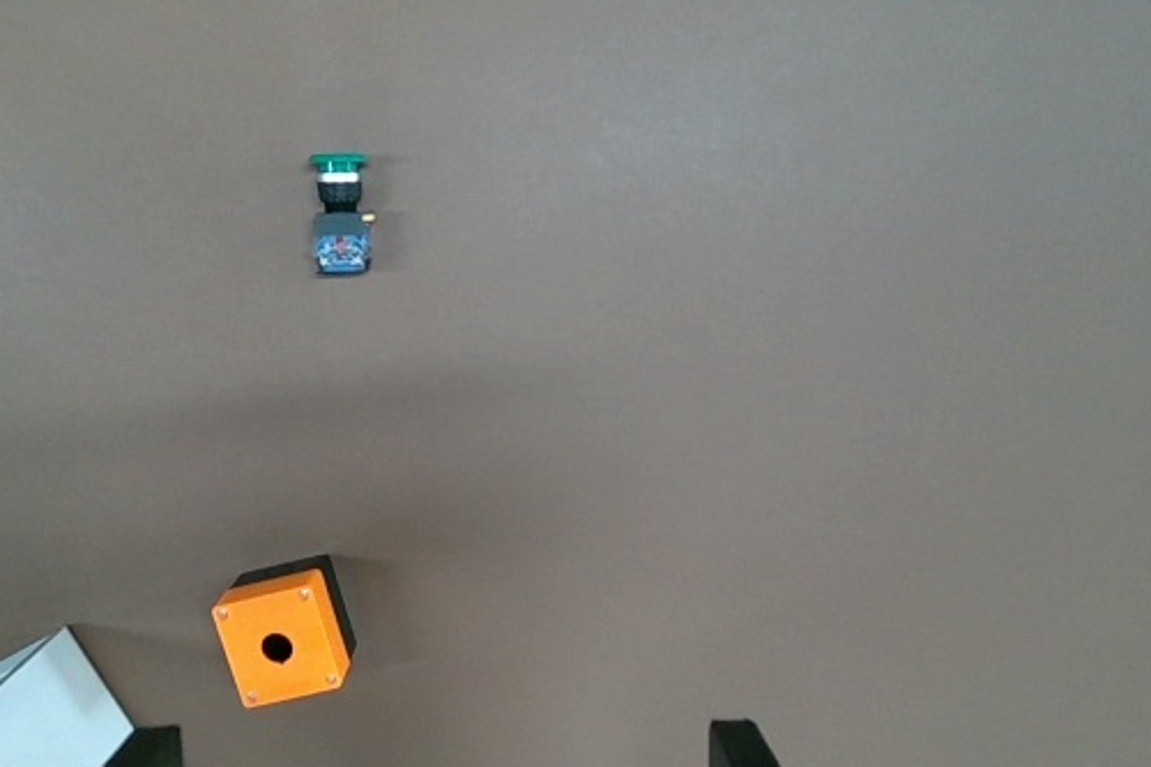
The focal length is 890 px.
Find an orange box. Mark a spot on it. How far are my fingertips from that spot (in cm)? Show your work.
Where the fingertips would meet: pixel (448, 738), depth: about 16.4 cm
Orange box: pixel (284, 629), depth: about 60.7 cm
Forward = object depth - fingertip depth = 60.7 - 16.4 = 44.3 cm
Right of the fingertips: about -14.1 cm
Down from the fingertips: about 8.8 cm
Total distance = sqrt(forward^2 + right^2 + down^2) = sqrt(44.3^2 + (-14.1)^2 + 8.8^2) = 47.3 cm
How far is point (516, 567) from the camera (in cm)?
66.0
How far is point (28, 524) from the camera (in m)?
0.659
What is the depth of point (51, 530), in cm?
66.0
